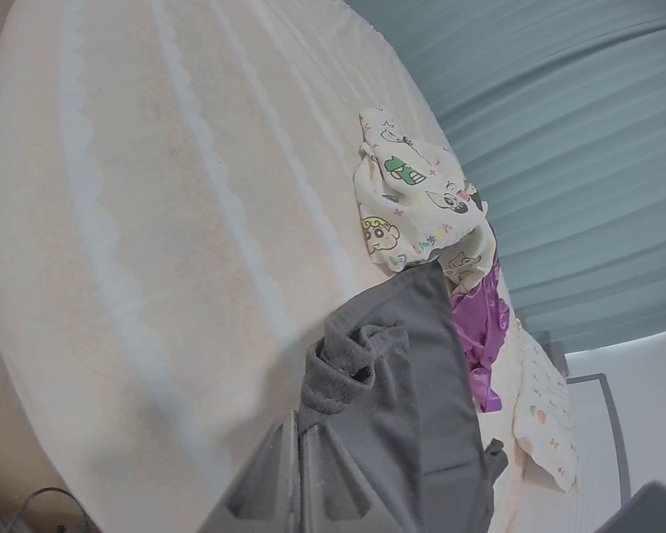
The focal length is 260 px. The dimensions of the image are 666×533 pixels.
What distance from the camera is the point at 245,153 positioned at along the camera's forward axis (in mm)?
169

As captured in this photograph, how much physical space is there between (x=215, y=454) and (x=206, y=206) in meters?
0.130

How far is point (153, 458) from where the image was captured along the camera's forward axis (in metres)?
0.074

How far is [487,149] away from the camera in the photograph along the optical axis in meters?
1.365

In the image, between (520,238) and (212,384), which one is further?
(520,238)

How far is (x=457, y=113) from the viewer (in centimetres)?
138.8

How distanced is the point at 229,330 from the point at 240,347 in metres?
0.011

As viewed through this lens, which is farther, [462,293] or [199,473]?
[462,293]

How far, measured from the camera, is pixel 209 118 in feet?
0.500

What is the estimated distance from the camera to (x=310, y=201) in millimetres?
207

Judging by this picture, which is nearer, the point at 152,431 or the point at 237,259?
the point at 152,431

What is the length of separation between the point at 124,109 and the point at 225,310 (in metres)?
0.132

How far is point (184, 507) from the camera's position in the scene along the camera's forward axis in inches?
2.88

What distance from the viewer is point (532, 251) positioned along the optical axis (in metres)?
1.370

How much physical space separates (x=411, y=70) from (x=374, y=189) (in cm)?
172.2

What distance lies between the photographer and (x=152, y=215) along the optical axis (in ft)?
0.349

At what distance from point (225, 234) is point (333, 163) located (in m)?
0.158

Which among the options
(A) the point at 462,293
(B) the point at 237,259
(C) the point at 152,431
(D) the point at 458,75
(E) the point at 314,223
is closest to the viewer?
(C) the point at 152,431

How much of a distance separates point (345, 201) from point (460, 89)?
1.671 metres

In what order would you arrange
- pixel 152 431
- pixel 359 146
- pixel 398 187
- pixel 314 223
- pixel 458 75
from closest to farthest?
pixel 152 431
pixel 314 223
pixel 398 187
pixel 359 146
pixel 458 75

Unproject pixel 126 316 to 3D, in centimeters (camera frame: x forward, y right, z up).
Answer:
(8.5, -8.6, -2.0)

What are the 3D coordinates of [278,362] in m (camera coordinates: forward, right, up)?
(0.138, -0.030, -0.055)

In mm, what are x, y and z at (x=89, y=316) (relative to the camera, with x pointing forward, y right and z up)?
(74, -97, -18)
